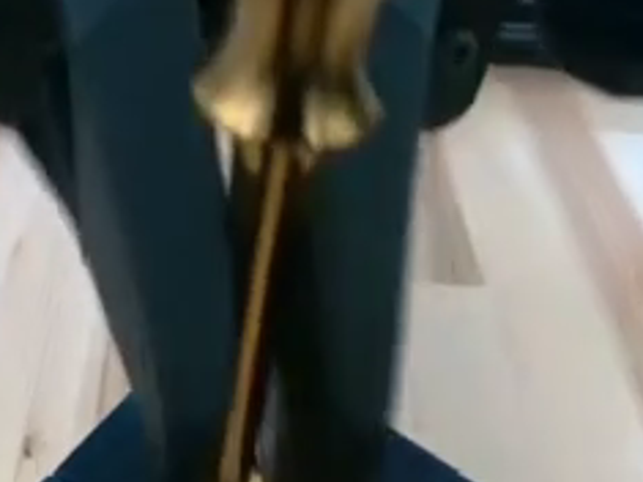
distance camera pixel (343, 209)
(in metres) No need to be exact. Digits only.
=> 0.09
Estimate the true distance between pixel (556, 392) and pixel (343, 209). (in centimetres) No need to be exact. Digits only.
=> 32
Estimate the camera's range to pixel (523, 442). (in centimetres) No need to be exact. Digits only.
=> 36
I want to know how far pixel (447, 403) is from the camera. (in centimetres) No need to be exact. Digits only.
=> 37
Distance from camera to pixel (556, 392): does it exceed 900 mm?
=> No
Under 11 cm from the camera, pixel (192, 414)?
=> Yes
